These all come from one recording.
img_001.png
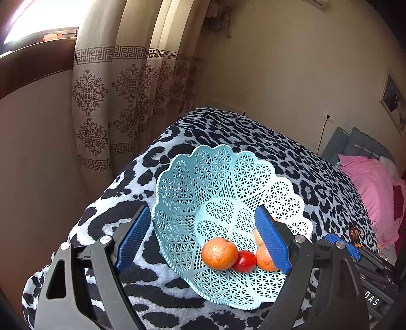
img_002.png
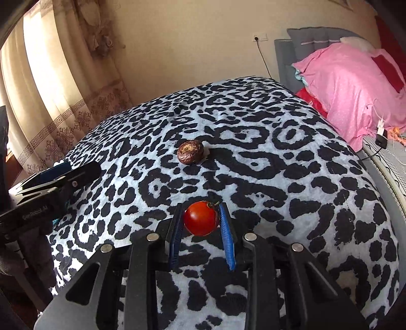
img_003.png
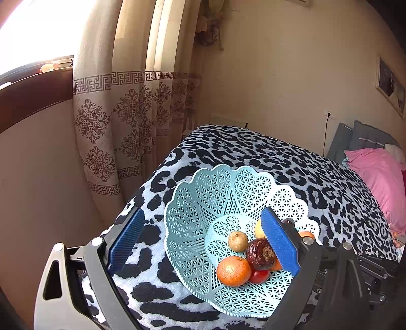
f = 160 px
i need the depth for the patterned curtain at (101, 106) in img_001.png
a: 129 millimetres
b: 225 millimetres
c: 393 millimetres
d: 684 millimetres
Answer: c
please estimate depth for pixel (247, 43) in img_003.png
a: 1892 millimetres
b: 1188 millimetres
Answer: b
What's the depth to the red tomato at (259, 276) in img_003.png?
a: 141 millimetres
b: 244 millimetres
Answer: a
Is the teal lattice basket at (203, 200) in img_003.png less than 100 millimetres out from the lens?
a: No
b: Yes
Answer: a
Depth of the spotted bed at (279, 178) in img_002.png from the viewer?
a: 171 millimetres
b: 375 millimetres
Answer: a
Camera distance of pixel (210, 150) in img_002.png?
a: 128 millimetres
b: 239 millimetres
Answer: b
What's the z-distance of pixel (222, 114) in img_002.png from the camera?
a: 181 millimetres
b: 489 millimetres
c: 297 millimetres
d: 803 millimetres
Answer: c
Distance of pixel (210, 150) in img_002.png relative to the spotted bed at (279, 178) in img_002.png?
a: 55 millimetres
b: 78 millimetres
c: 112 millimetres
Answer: c
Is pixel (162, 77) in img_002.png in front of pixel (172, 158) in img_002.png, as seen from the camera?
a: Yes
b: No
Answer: b
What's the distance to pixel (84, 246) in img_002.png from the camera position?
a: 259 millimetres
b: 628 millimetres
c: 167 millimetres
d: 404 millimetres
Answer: c
